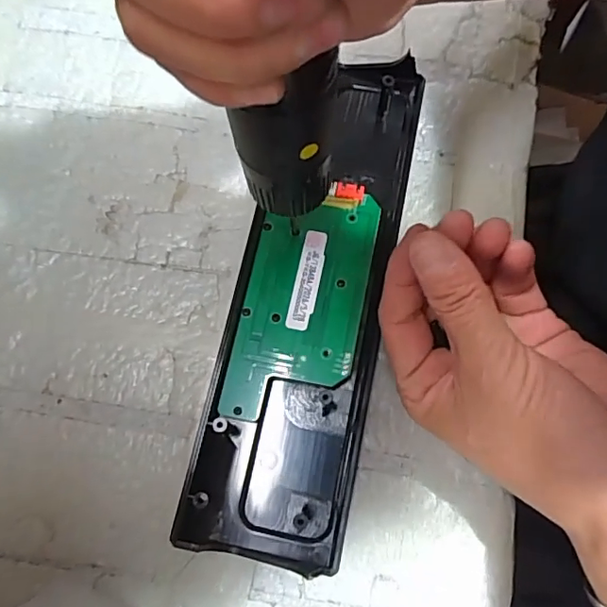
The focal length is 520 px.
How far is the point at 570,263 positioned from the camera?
27.0 cm

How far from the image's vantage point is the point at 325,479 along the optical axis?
22.8 cm

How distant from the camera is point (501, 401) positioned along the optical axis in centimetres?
17.2

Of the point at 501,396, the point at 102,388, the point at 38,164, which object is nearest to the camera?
the point at 501,396

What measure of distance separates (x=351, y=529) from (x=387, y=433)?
44 millimetres

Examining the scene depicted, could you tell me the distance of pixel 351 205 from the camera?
25.6cm

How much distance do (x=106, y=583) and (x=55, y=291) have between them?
0.136 meters

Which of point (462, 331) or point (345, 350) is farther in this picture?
point (345, 350)

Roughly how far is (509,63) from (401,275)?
0.170m

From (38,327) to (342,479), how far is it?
160mm

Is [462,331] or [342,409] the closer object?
[462,331]

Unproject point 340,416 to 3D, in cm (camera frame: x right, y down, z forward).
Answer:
(1.7, 5.1, 23.5)

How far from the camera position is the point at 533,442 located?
16.9 centimetres

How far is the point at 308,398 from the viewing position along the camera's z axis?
0.778ft

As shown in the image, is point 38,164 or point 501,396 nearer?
point 501,396

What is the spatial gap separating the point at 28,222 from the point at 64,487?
0.434ft

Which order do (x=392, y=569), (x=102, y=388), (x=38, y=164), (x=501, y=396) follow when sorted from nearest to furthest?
(x=501, y=396) → (x=392, y=569) → (x=102, y=388) → (x=38, y=164)

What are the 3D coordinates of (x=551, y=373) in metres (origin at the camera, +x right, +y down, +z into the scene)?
(0.082, 0.023, 0.173)

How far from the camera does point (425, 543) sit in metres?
0.221

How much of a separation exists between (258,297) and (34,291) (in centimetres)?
11.1

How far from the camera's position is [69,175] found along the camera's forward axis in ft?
0.906

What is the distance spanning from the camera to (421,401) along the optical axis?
0.671ft

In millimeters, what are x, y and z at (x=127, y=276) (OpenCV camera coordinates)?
(-86, -13, 259)
